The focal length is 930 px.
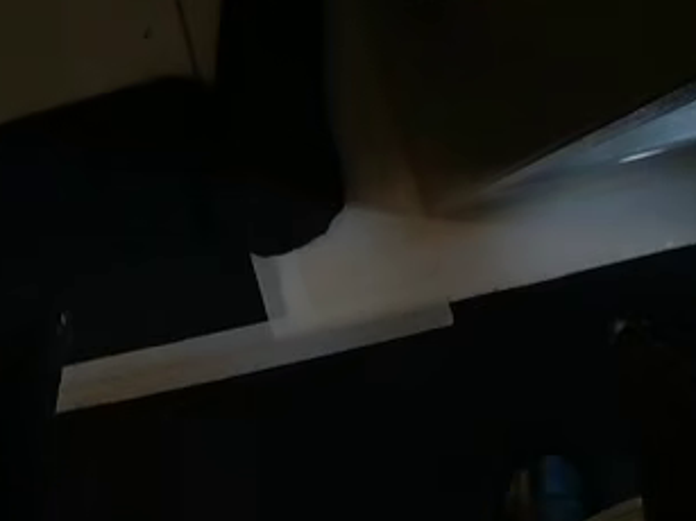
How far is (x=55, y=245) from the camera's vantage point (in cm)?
61.3

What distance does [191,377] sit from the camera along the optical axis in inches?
24.40

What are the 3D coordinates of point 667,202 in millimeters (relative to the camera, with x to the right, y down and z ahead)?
(212, -39, 634)

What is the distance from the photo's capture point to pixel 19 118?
61.0cm

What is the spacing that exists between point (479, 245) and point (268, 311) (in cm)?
14.8

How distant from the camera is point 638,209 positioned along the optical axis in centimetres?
63.3

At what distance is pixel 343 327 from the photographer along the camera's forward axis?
625mm

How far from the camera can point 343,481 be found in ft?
2.057

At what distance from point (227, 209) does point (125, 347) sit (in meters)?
0.117

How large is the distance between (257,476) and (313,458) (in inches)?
1.59

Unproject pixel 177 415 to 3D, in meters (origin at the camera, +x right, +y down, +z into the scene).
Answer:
(-0.115, 0.105, 0.620)

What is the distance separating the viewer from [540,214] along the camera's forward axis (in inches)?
24.81

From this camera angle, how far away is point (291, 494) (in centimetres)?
62.5

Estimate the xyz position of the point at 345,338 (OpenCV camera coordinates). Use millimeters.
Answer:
(-2, 53, 625)

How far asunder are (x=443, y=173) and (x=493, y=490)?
0.215 metres

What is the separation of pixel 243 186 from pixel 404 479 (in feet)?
0.735

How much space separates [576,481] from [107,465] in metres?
0.315

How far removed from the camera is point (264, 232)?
0.615 metres
